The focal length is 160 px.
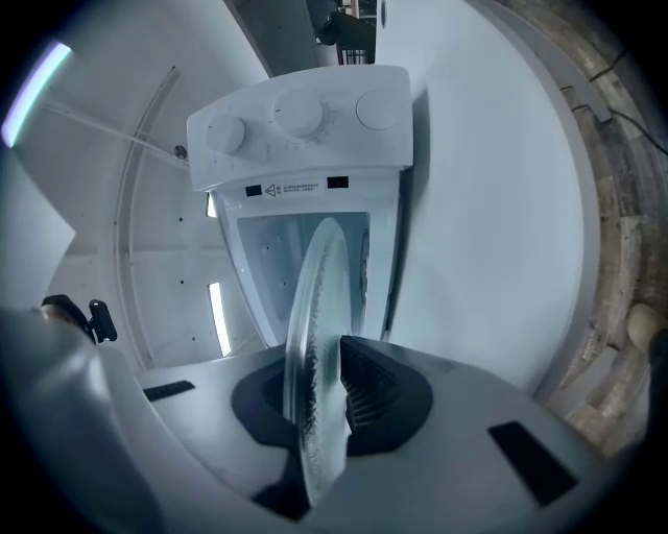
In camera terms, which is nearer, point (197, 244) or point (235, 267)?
point (235, 267)

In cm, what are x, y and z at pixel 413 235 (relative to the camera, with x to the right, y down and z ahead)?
(8.7, -3.3, 16.4)

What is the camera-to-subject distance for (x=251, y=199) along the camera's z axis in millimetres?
170

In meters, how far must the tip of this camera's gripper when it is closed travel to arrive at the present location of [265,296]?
0.20

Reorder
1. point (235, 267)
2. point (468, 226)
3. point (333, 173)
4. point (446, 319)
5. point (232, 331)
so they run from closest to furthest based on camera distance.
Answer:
point (468, 226) < point (446, 319) < point (333, 173) < point (235, 267) < point (232, 331)

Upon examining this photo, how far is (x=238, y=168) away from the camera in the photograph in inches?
4.90

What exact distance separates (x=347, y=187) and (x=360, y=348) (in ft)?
0.48

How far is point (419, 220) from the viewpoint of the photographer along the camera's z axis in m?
0.15

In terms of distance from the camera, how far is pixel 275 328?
0.957ft

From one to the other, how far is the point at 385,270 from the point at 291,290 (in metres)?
0.30

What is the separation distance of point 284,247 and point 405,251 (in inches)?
11.35

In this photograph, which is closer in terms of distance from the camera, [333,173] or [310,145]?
[310,145]

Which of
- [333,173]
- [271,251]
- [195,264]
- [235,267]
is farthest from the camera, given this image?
[195,264]

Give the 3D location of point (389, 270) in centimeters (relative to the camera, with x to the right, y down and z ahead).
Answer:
(6.8, 0.8, 19.1)

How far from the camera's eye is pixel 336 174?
0.15m

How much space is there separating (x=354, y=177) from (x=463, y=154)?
10.3 cm

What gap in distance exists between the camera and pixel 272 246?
32.5 cm

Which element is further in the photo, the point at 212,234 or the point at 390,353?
the point at 212,234

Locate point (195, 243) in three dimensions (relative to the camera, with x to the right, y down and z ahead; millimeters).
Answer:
(-2379, -356, 2153)

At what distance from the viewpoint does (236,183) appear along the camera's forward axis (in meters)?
0.16

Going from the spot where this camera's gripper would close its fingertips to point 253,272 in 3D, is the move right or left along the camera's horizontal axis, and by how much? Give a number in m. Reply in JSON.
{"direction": "left", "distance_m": 0.120}

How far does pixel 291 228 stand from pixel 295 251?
0.215ft

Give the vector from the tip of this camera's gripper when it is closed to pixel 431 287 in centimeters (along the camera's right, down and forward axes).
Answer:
(8.8, -3.4, 1.4)

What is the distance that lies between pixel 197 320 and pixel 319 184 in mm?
3330

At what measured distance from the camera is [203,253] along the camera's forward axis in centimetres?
232.1

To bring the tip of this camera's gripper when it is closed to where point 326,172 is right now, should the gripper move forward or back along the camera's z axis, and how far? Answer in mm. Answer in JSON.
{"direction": "forward", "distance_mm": 42}

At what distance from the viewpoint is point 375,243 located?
17.8 cm
